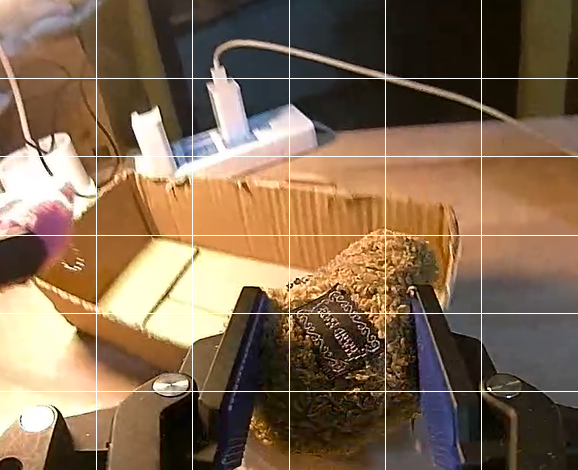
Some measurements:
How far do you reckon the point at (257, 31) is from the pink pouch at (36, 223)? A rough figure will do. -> 25 inches.
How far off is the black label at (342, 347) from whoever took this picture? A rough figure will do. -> 4 inches.
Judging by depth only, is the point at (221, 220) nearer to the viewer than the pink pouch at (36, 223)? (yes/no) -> No.
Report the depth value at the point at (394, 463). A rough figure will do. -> 8 inches.
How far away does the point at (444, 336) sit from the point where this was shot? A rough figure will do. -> 4 inches.
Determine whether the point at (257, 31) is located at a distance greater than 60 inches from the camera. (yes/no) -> No.
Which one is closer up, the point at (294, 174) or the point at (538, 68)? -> The point at (294, 174).
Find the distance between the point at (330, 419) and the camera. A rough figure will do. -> 4 inches.
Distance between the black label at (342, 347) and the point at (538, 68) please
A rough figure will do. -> 34 inches.
